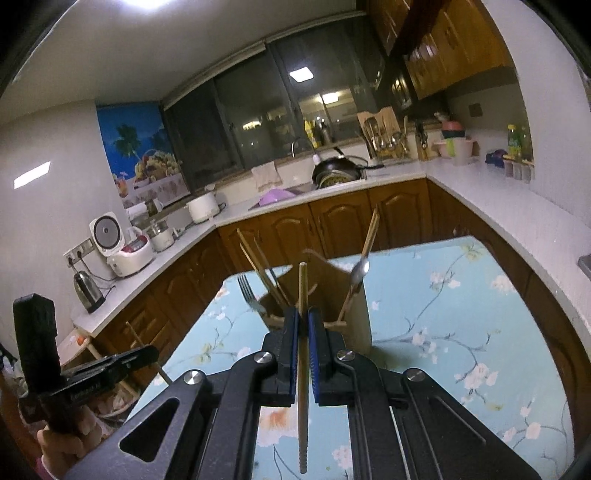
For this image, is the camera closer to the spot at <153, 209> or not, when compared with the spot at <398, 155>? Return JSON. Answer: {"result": false}
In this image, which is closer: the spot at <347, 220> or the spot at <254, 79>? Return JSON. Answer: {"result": "spot at <347, 220>"}
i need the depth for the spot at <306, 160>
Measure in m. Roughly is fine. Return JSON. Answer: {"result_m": 1.7}
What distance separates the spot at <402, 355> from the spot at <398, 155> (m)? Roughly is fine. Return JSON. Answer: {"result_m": 1.4}
